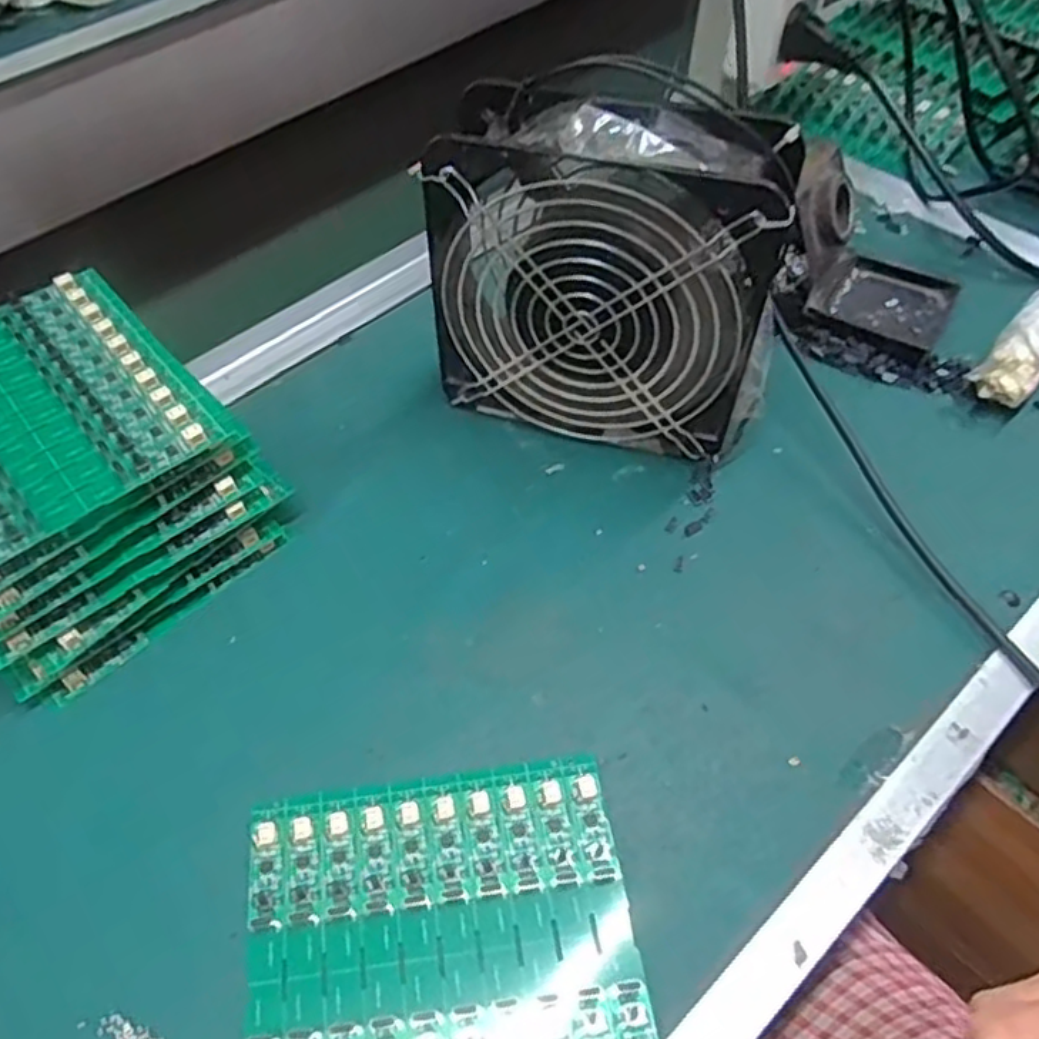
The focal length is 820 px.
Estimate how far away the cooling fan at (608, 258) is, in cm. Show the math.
Opposite edges: (613, 55), (616, 447)
Physical size ~ 18.3 cm
Size in the image = sqrt((616 - 613)**2 + (447 - 55)**2) = 392 px
Depth = focal length * physical size / size in the image = 820 * 18.3 / 392 = 38.3 cm
